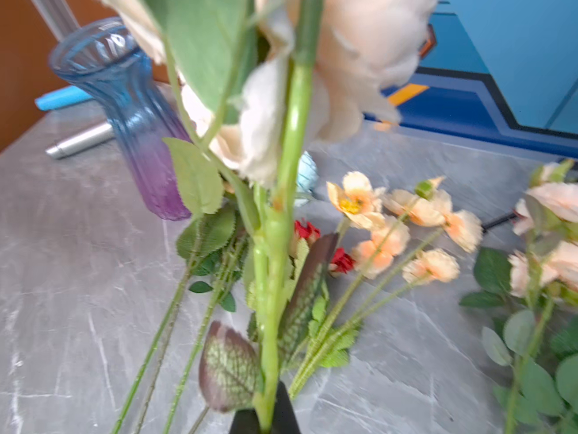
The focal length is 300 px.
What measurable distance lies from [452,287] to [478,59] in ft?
0.94

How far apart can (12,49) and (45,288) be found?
53.3 cm

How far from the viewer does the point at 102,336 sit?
0.34 meters

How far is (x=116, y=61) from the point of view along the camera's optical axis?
10.24 inches

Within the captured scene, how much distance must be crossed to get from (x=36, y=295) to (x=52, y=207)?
0.15m

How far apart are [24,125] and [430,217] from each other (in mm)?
850

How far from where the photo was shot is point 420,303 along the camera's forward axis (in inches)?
13.33

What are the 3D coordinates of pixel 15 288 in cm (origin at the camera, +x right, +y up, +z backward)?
(-39.2, -9.6, -38.9)

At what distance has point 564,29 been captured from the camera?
37.2 cm

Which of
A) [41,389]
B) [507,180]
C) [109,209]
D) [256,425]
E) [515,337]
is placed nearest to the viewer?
[256,425]

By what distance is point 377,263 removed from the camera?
1.171ft

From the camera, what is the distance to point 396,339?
1.044 ft

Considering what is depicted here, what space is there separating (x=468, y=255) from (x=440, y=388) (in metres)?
0.15

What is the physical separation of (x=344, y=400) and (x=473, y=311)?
16.4cm

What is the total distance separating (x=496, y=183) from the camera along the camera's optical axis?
1.408ft

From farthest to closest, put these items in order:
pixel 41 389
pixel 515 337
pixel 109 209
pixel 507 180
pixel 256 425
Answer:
pixel 109 209 → pixel 507 180 → pixel 41 389 → pixel 515 337 → pixel 256 425

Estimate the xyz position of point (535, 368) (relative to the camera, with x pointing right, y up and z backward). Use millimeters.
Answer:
(213, -124, -274)

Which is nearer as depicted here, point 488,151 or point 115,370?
point 115,370

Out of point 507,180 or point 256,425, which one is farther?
point 507,180

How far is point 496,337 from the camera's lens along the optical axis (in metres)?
0.28

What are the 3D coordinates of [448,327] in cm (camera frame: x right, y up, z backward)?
(16.5, -10.8, -32.2)

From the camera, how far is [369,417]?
0.28m

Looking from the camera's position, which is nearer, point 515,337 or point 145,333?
point 515,337
